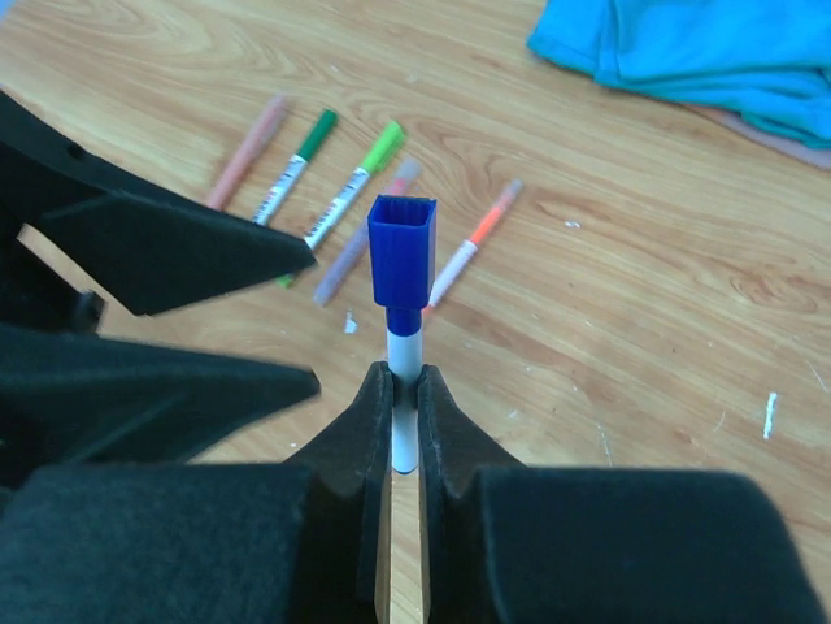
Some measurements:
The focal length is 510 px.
Determine the physical width of the blue cap at (403, 221). Use mm. No need to be exact. Return JSON. Answer: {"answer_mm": 14}
Which is the more faraway one, the blue cap at (403, 221) or the pen at (327, 120)? Return JSON. Answer: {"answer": "pen"}
Estimate the true distance between the pen at (327, 120) and the blue cap at (403, 221). Use mm. No need to be exact. Return JSON. Answer: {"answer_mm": 293}
